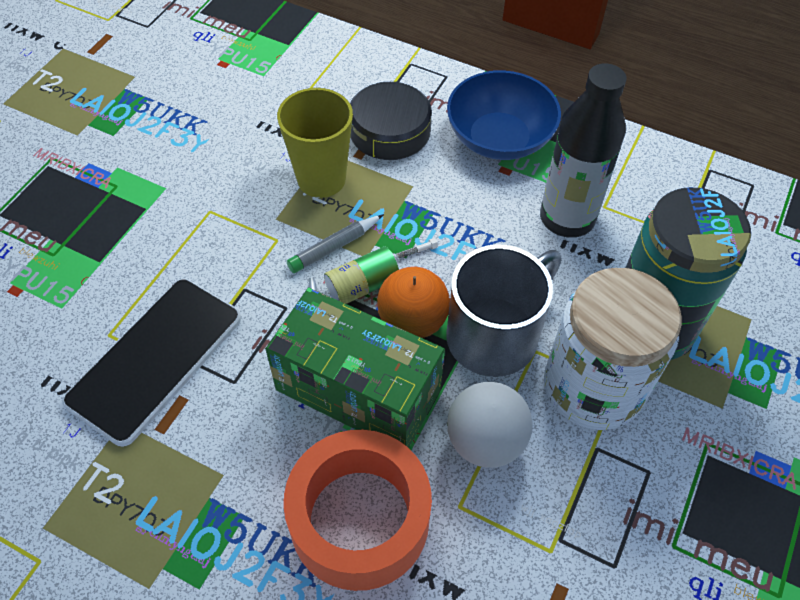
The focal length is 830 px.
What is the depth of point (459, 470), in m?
0.67
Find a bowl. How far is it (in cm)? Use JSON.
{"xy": [503, 114], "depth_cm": 88.1}
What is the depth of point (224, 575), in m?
0.62
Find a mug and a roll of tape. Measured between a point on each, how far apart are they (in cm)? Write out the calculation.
Mug: at (499, 300), depth ≈ 75.3 cm
Roll of tape: at (344, 462), depth ≈ 64.4 cm
Gap across the image ≈ 18.3 cm
Depth gap = 75.3 - 64.4 = 10.9 cm
Distance = √(gap across the image² + depth gap²) = √(18.3² + 10.9²) = 21.3 cm
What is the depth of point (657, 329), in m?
0.60
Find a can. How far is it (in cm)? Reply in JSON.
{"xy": [390, 120], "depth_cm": 83.2}
